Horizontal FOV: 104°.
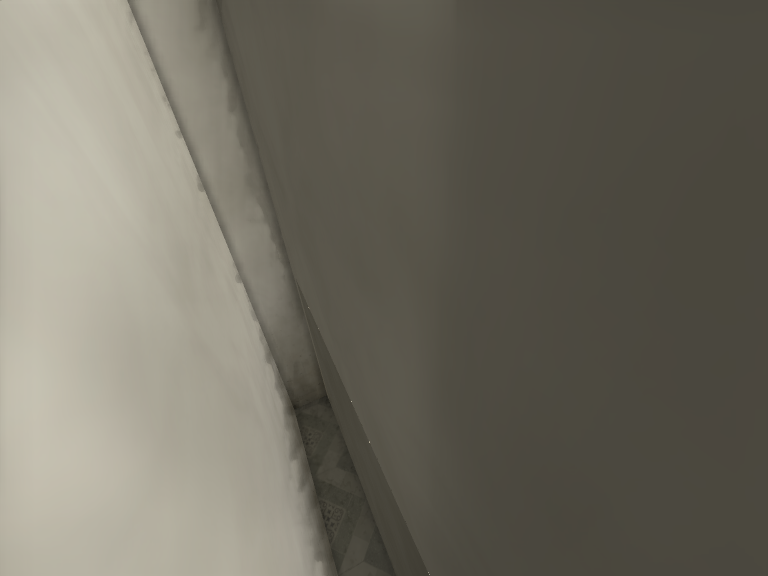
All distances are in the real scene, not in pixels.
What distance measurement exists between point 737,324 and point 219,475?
0.564 m

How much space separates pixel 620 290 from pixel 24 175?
0.417m

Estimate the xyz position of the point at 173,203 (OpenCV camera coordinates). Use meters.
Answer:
(-0.497, -0.200, 0.706)

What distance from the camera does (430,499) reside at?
0.450 metres

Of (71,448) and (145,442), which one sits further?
(145,442)

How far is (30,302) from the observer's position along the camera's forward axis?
210 millimetres

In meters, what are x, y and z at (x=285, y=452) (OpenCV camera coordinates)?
(-0.383, 0.639, 1.161)

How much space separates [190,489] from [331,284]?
41.8 centimetres

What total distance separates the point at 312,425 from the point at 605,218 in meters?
2.459

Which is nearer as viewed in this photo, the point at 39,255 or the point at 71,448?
the point at 71,448

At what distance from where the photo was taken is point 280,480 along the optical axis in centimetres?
88.3

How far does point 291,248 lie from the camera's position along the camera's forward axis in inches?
52.43

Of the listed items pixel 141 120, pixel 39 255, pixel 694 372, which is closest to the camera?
pixel 694 372

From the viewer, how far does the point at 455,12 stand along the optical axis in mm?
140

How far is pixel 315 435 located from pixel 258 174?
1.786m

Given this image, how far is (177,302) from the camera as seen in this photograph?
0.509m

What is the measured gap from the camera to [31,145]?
26.7 cm

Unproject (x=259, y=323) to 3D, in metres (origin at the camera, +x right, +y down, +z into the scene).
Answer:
(-0.761, 0.217, 1.826)

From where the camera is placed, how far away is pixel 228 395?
63.1cm

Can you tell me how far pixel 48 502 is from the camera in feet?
0.578

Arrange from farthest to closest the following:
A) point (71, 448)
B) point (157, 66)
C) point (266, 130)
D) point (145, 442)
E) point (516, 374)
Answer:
1. point (157, 66)
2. point (266, 130)
3. point (145, 442)
4. point (71, 448)
5. point (516, 374)

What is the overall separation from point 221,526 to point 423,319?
397 millimetres

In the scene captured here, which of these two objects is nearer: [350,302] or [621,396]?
[621,396]
